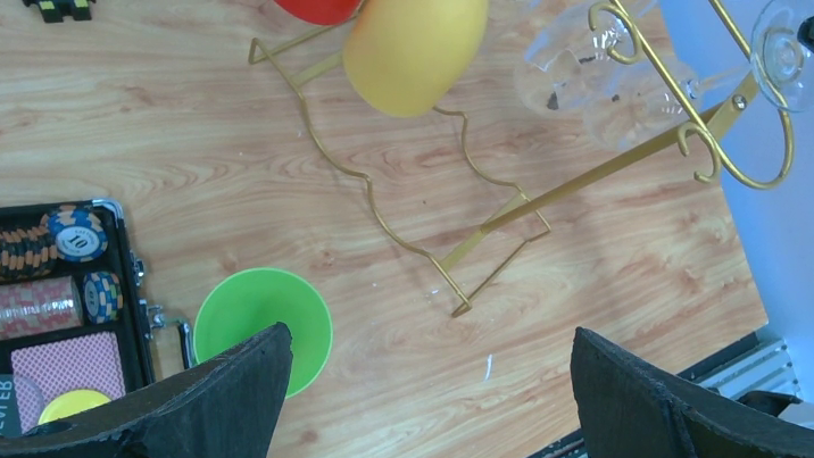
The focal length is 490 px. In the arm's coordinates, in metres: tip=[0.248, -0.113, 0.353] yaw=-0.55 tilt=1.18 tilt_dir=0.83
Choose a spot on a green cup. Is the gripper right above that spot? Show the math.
Green cup: at (265, 296)
Where the gripper would land: (307, 366)
Offset right in the image ≈ -0.028 m
Offset up in the image ≈ 0.046 m
Image right, in the arm's axes = (cos(yaw), sin(yaw)) = (cos(-0.55), sin(-0.55)) = (0.853, -0.523)
Image up, in the arm's axes = (-sin(yaw), cos(yaw)) = (0.523, 0.853)
Move = offset right · image right + offset up · image up = -0.028 · (0.853, -0.523) + 0.046 · (0.523, 0.853) = (0.000, 0.054) m
Goal = tip + move = (0.248, -0.113) + (0.000, 0.054) = (0.248, -0.059) m
Distance to move = √(0.000² + 0.054²) = 0.054 m
Lined up (within 0.02 m)? 0.054 ≥ 0.02, so no
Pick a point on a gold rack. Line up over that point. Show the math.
Gold rack: at (709, 124)
Where the gripper would land: (307, 366)
Offset right in the image ≈ 0.179 m
Offset up in the image ≈ 0.129 m
Image right, in the arm's axes = (cos(yaw), sin(yaw)) = (cos(-0.55), sin(-0.55)) = (0.853, -0.523)
Image up, in the arm's axes = (-sin(yaw), cos(yaw)) = (0.523, 0.853)
Move = offset right · image right + offset up · image up = 0.179 · (0.853, -0.523) + 0.129 · (0.523, 0.853) = (0.220, 0.016) m
Goal = tip + move = (0.248, -0.113) + (0.220, 0.016) = (0.468, -0.097) m
Distance to move = √(0.220² + 0.016²) = 0.221 m
Lined up before the move (within 0.02 m)? 0.221 ≥ 0.02, so no
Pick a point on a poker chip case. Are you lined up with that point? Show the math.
Poker chip case: at (0, 349)
Where the gripper would land: (307, 366)
Offset right in the image ≈ -0.196 m
Offset up in the image ≈ 0.012 m
Image right, in the arm's axes = (cos(yaw), sin(yaw)) = (cos(-0.55), sin(-0.55)) = (0.853, -0.523)
Image up, in the arm's axes = (-sin(yaw), cos(yaw)) = (0.523, 0.853)
Move = offset right · image right + offset up · image up = -0.196 · (0.853, -0.523) + 0.012 · (0.523, 0.853) = (-0.161, 0.113) m
Goal = tip + move = (0.248, -0.113) + (-0.161, 0.113) = (0.087, 0.000) m
Distance to move = √((-0.161)² + 0.113²) = 0.197 m
Lined up (within 0.02 m)? 0.197 ≥ 0.02, so no
